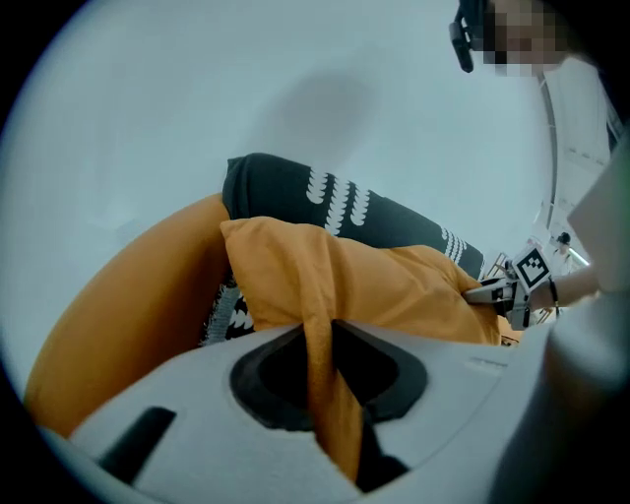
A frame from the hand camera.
- In this picture, how far from the camera is the surface at (356, 195), in millimetres? Use a full sentence.
- The estimated depth of the surface at (356, 195) from the camera is 380 mm.
- Quick check: how far is the surface at (273, 191) from the surface at (204, 201), in millimetres? Use a full sentence.
- The distance of the surface at (273, 191) from the surface at (204, 201) is about 149 mm.
- What depth would a depth sensor at the camera report for the surface at (204, 201), in millimetres? Use a full sentence.
- The distance from the camera to the surface at (204, 201) comes out to 250 mm.
- Check which of the surface at (273, 191) and the surface at (363, 161) is farther from the camera. Use a full sentence.
- As for the surface at (273, 191) and the surface at (363, 161), the farther away is the surface at (363, 161).
- Can you see whether the surface at (195, 154) or the surface at (388, 157) is farther from the camera? Use a full sentence.
- Of the surface at (195, 154) and the surface at (388, 157), the more remote from the camera is the surface at (388, 157).
- If I'm looking through this camera, how far away is the surface at (410, 245), in millimetres? Use a full sentence.
- The distance between the lens and the surface at (410, 245) is 467 mm.
